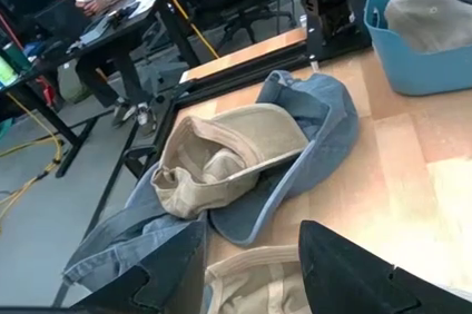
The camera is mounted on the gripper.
Which way is the grey hat at (314, 98), left or right of the gripper jaws?

right

How much further along its pointing direction must the tool tip go to reach the level of the grey hat at (314, 98)?

about 37.5 cm

